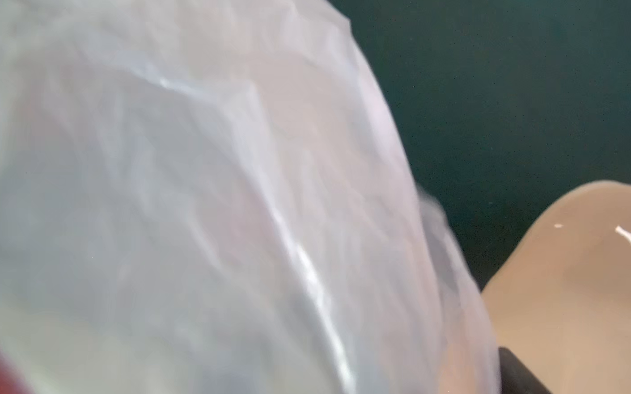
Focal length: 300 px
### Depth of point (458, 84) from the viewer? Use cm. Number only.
17.1

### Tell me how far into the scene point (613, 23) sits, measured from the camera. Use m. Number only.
0.148

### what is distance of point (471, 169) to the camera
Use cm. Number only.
16.7

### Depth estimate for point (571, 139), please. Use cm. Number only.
15.1

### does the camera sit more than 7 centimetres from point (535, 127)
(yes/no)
yes

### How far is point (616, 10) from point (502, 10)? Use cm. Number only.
6.5

